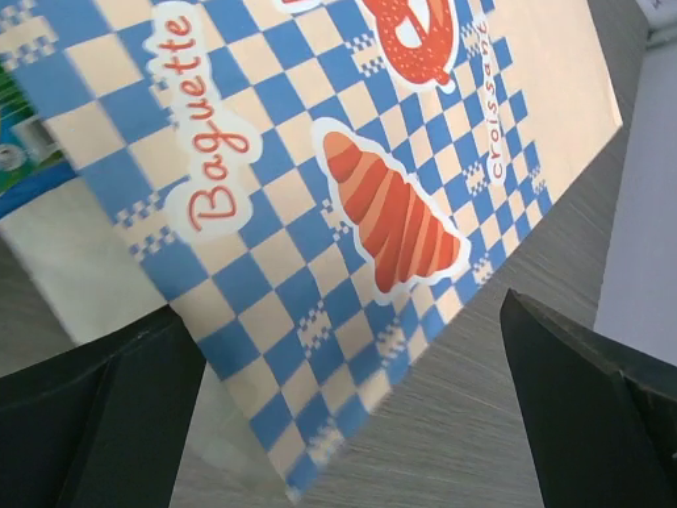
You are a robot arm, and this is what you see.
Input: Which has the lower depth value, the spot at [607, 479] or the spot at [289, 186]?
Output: The spot at [607, 479] is closer.
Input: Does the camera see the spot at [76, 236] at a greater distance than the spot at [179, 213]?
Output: yes
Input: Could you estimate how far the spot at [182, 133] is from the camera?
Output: 124 mm or so.
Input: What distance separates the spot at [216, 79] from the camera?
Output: Roughly 130 mm from the viewpoint.
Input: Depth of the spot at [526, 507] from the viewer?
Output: Close to 478 mm.
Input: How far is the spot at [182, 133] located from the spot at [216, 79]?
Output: roughly 17 mm
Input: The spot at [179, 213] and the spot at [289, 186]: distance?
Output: Estimated: 30 mm.
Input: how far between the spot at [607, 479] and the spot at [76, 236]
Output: About 256 mm, straight-line.
